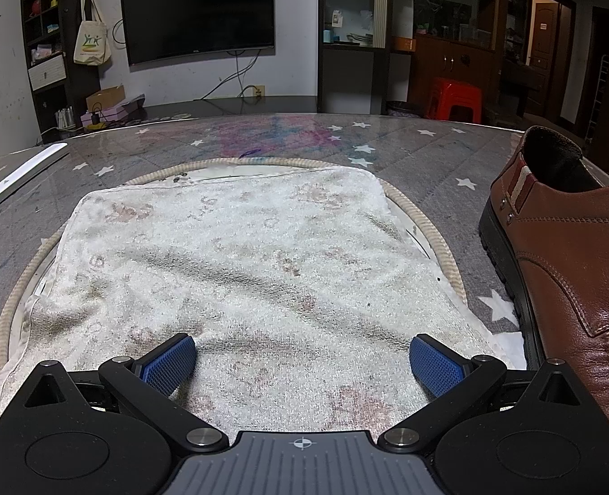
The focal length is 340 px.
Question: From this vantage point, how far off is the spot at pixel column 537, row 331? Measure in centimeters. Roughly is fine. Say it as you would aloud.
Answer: Thirteen centimetres

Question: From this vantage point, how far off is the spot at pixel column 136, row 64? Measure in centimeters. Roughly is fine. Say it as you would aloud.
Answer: One hundred eighty-five centimetres

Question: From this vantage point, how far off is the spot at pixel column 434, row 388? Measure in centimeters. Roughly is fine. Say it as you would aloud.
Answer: Eleven centimetres

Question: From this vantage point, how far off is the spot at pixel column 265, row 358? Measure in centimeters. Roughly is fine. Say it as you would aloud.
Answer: Fifteen centimetres

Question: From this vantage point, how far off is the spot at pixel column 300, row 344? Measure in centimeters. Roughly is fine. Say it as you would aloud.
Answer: Fifteen centimetres

